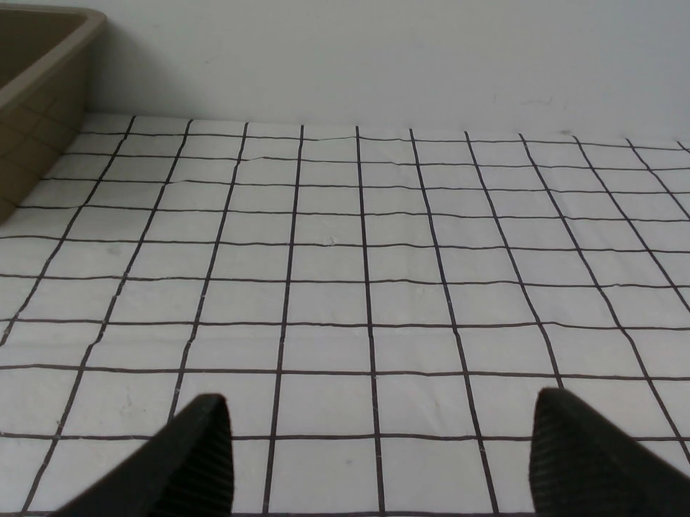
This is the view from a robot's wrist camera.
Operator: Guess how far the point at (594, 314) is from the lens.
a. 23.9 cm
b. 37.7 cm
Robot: b
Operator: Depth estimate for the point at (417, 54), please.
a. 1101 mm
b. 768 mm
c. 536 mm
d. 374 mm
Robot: c
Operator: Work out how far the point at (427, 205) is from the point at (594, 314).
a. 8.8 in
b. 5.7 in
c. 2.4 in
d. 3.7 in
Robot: b
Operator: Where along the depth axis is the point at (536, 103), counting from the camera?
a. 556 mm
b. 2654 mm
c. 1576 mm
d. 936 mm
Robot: a
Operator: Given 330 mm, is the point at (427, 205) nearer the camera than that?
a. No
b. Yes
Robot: a
